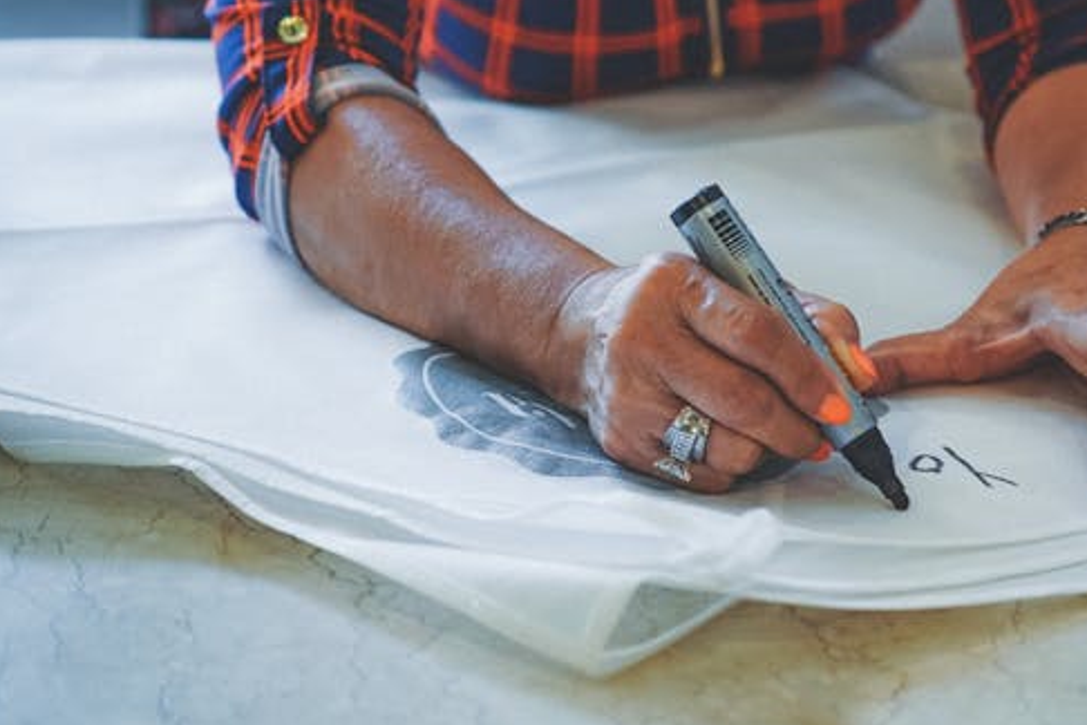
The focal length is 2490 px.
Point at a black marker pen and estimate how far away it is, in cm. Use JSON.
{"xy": [768, 287], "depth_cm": 90.8}
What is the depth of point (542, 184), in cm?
111.1
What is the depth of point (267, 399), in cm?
93.1
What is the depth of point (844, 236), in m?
1.08
